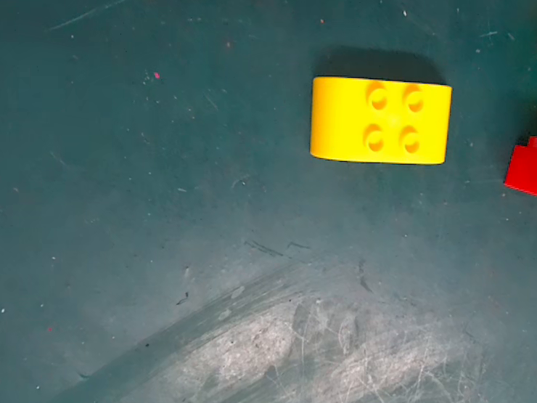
Q1. The length of the yellow rounded brick seen at column 375, row 123 is what (metres)? Answer in JSON.
A1. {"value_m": 0.059}

Q2. What distance is the yellow rounded brick seen at column 375, row 123 from the camera at (metres)? Answer in JSON.
A2. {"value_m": 0.204}

